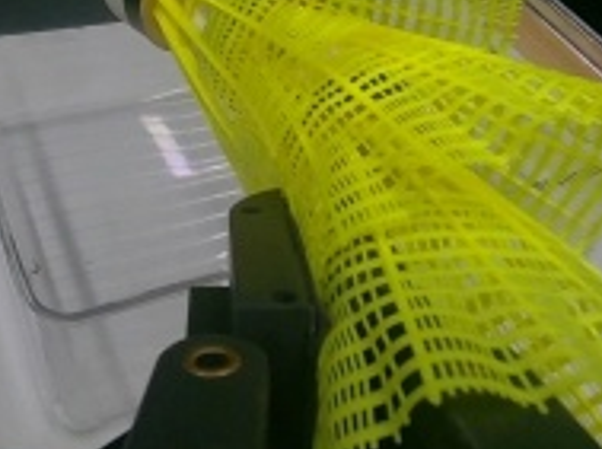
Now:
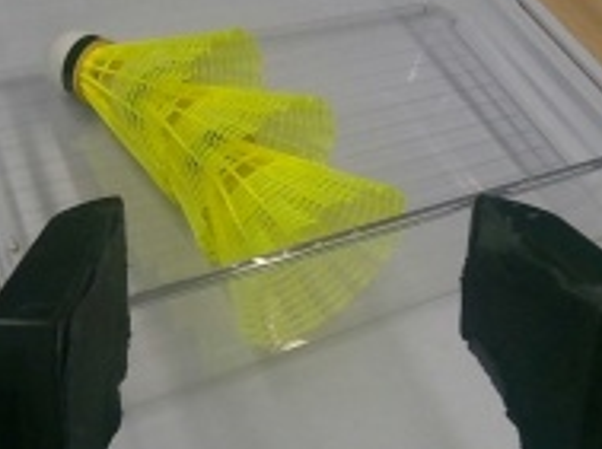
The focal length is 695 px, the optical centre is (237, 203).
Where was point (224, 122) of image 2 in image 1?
moved
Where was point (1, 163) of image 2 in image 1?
[23, 196]
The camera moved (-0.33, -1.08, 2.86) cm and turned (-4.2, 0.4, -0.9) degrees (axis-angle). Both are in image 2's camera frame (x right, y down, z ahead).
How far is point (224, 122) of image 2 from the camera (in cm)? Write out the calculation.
Match in image 1: it moved, so can't triangulate
Depth: about 22.5 cm
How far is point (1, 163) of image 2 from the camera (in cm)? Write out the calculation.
Match in image 1: (23, 196)
Lens distortion: small
With the camera's turn undone = (23, 196) rotated by (4.2, -0.4, 0.9) degrees = (17, 141)
Shift in y = 141 - 163 = -22 px
Pixels from centre = 141 - 203 = -62 px
Depth = (focal length * move down - pixels from centre * move ahead) / shift = (695 * (-1.08) - (-62) * 2.86) / (-22) = (-750.6 - (-177.32)) / (-22) = -573.28 / (-22) = 26.1 cm
